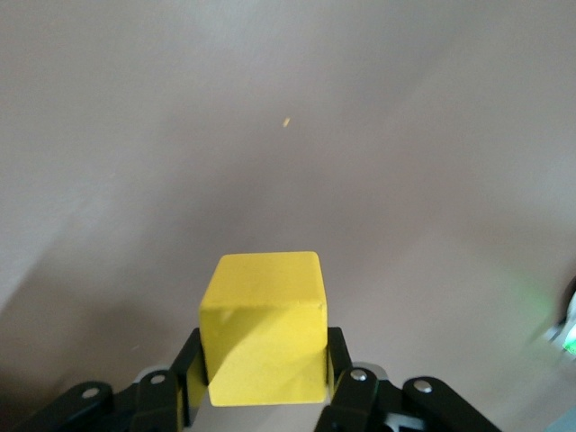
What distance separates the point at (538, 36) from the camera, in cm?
33.3

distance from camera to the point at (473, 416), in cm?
9.3

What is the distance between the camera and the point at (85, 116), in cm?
29.8

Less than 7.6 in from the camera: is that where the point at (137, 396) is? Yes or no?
Yes

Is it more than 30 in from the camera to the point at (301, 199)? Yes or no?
No

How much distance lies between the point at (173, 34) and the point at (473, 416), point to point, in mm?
316

